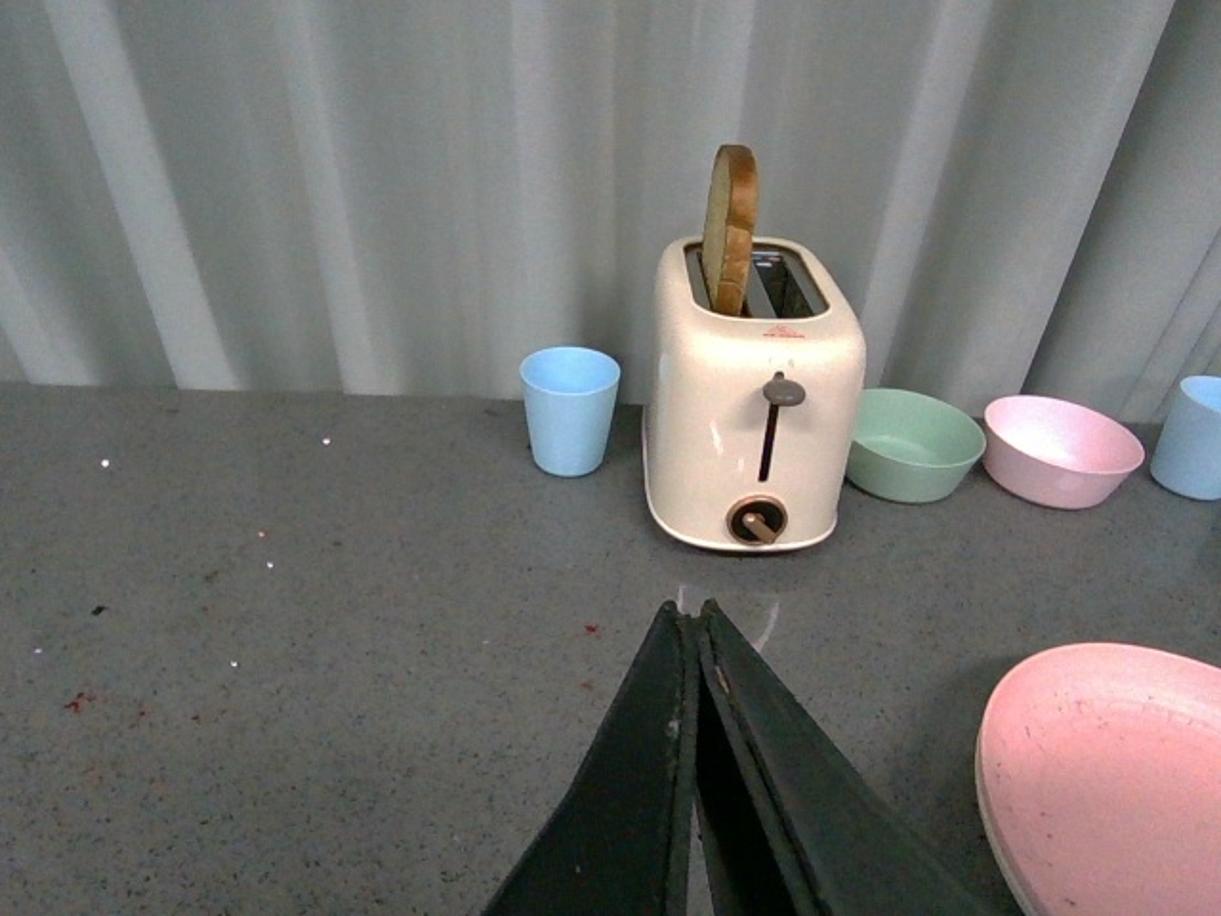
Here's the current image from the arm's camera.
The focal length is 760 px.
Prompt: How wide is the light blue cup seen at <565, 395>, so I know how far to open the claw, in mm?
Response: approximately 65 millimeters

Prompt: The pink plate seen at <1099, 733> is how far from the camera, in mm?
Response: approximately 412 millimeters

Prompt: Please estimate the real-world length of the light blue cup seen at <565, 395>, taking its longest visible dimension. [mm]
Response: approximately 106 millimeters

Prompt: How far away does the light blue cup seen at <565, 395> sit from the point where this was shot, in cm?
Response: approximately 56.9 centimeters

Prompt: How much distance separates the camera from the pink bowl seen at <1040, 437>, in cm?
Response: approximately 67.5 centimeters

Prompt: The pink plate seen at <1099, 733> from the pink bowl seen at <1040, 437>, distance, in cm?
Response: approximately 33.6 centimeters

